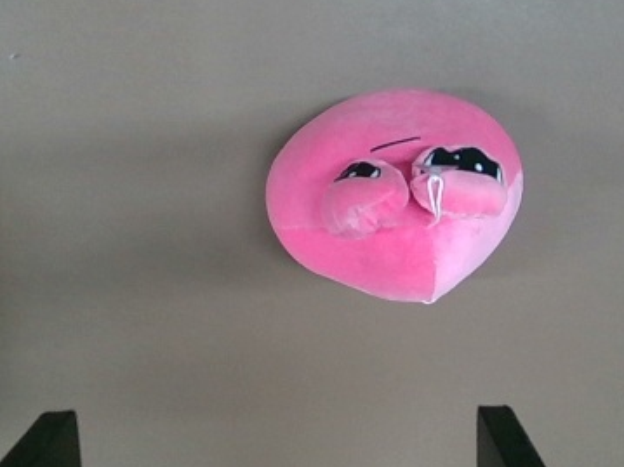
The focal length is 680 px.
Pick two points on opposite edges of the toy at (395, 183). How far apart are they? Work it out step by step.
Physical span ≈ 15.0 cm
Edge pixels: (358, 289), (429, 90)
Span in pixels = √((429 − 358)² + (289 − 90)²) = 211 px
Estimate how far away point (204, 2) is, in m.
0.55
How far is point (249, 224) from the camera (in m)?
0.58
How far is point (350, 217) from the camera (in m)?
0.38
